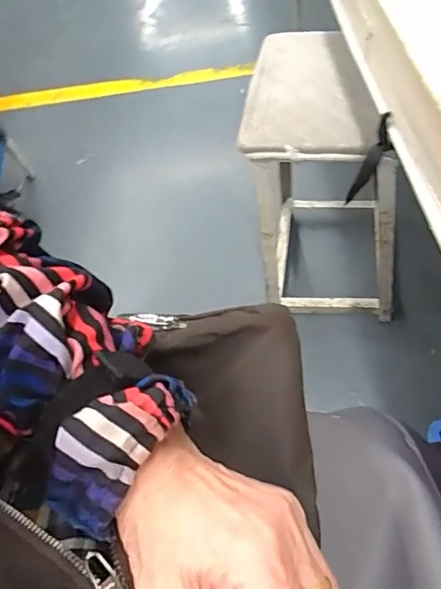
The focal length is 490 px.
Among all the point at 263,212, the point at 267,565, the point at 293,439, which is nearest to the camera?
the point at 267,565

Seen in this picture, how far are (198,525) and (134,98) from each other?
1701mm

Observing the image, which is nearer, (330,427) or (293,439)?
(293,439)

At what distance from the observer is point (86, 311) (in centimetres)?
28.3

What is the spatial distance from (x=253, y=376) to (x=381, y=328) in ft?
2.513

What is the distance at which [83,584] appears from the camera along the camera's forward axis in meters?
0.247

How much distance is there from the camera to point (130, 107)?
5.505 ft

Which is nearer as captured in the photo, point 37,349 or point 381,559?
point 37,349

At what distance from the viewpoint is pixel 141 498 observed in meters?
0.229

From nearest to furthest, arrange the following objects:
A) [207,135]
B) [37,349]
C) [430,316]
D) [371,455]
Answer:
[37,349] < [371,455] < [430,316] < [207,135]

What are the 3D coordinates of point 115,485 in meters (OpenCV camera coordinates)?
(-0.041, 0.077, 0.227)

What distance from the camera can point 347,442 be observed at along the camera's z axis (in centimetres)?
35.9

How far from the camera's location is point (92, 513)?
9.08 inches

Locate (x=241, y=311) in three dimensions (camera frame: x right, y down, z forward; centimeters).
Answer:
(1.8, 1.0, 36.9)

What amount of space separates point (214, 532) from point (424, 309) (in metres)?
0.912

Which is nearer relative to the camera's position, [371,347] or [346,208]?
[371,347]

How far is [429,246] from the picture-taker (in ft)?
3.379

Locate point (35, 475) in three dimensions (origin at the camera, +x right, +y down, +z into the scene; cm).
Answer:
(-11.0, 10.8, 34.7)

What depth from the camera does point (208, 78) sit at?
5.671 feet

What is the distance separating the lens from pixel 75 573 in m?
0.251

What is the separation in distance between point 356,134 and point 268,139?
0.418 feet

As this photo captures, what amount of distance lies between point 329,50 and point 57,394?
758mm
